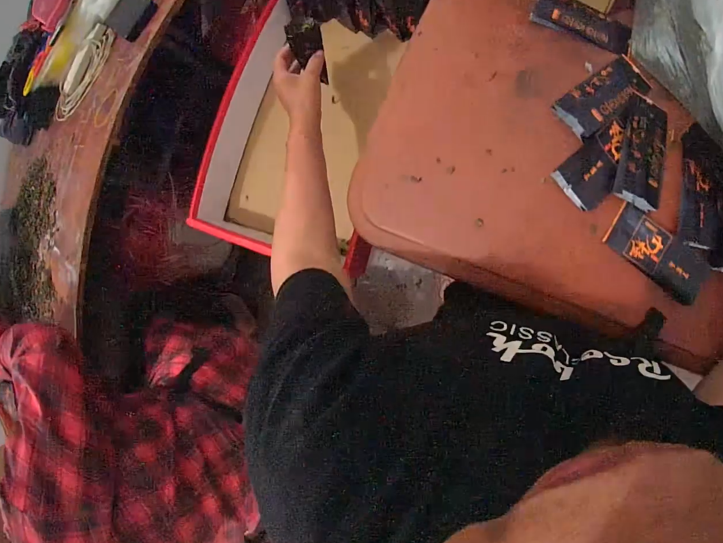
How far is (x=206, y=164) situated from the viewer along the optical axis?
0.578 m

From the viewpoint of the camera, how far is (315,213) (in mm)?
430

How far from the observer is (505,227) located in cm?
35.0

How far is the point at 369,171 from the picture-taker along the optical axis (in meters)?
0.409

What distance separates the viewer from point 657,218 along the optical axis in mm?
276

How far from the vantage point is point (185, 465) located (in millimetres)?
418

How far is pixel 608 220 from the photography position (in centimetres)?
30.3

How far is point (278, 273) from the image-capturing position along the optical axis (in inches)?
15.73
